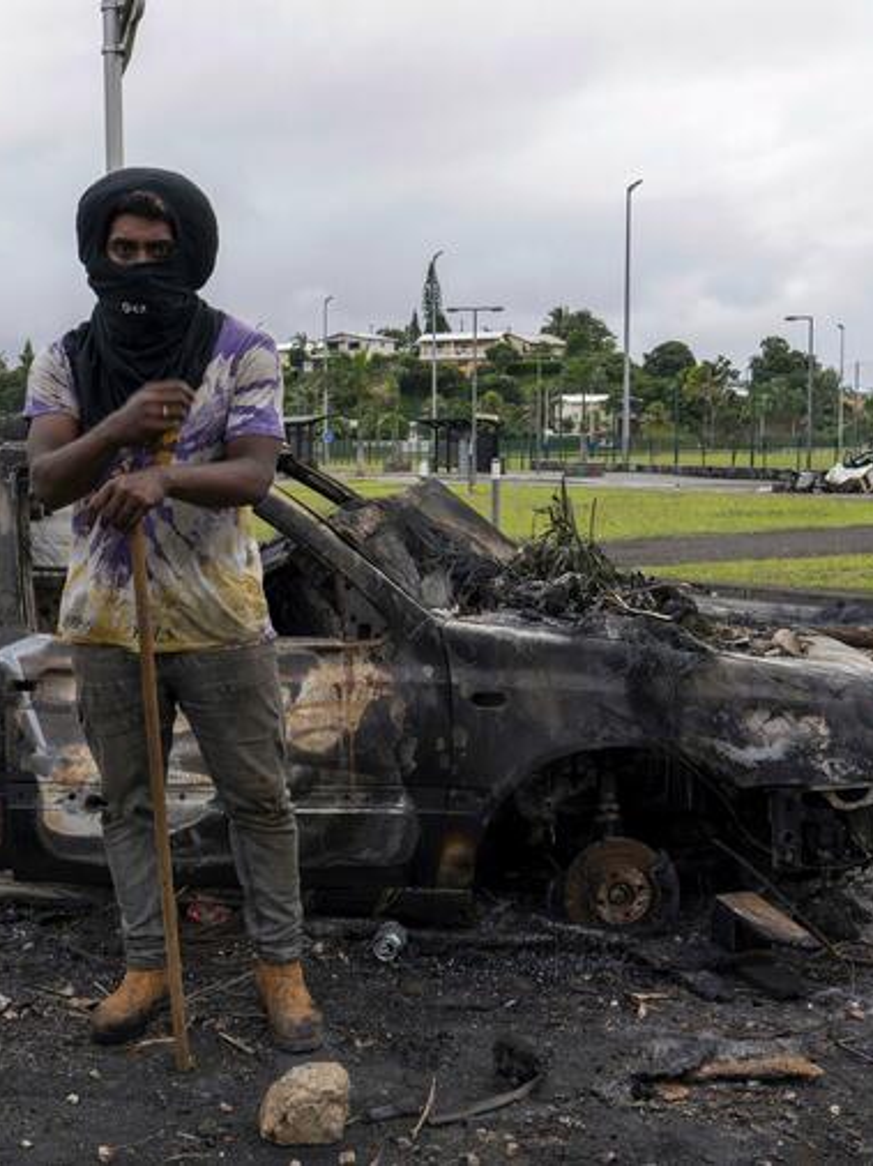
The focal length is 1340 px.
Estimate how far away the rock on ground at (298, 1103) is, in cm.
289.8
